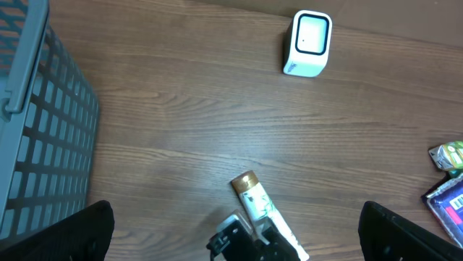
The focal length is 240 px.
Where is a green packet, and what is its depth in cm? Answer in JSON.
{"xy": [445, 154], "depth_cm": 52.5}
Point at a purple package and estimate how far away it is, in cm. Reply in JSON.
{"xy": [443, 200], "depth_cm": 50.4}
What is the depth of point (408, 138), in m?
0.574
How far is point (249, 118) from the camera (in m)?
0.531
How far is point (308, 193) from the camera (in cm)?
51.1
